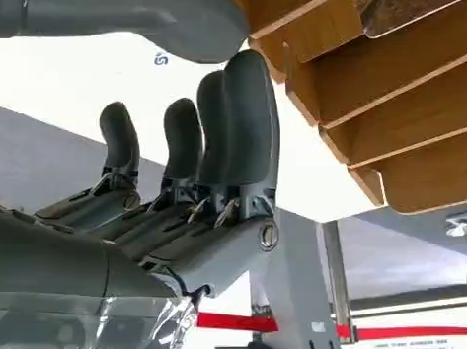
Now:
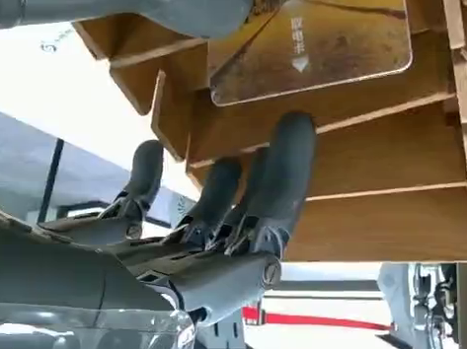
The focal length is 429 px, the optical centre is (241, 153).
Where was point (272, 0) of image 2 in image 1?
out of view
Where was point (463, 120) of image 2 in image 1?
out of view
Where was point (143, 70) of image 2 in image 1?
[271, 39]
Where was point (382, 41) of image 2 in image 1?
out of view
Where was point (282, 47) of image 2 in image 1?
out of view
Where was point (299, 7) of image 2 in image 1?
out of view
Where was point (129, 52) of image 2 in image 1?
[266, 18]
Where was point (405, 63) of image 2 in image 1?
out of view
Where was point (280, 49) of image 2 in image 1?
out of view
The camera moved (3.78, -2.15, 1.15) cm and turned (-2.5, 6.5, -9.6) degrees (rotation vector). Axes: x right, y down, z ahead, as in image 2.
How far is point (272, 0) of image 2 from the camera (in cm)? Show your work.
Same point in image 1: out of view, so can't triangulate
Depth by eye ≈ 11.7 cm
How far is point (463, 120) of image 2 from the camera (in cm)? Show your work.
Same point in image 1: out of view, so can't triangulate
Depth by eye ≈ 12.6 cm
